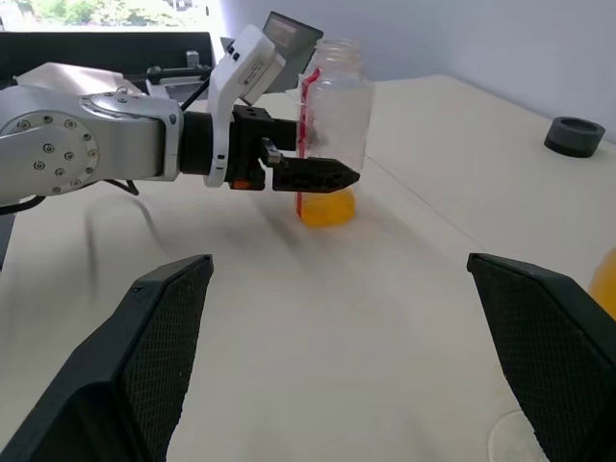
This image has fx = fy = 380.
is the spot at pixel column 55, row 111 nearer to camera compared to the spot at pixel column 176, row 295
no
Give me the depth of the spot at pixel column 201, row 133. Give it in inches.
11.3
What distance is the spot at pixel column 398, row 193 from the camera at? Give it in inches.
16.7
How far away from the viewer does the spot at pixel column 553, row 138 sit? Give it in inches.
21.4
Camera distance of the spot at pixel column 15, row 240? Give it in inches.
12.7
